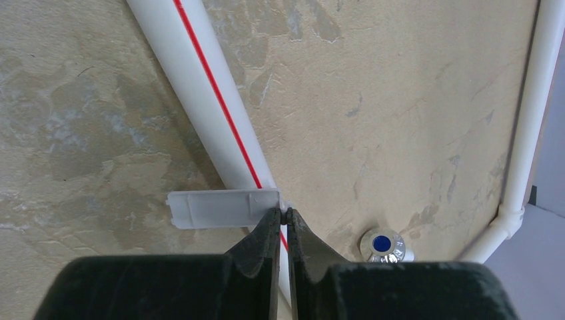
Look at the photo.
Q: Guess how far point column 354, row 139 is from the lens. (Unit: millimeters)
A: about 216mm
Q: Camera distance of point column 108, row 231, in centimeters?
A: about 14.0cm
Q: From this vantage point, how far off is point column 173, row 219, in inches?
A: about 5.8in
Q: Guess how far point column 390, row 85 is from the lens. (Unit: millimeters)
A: about 217mm
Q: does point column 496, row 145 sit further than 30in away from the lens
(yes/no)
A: no
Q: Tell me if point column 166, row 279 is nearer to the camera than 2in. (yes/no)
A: yes
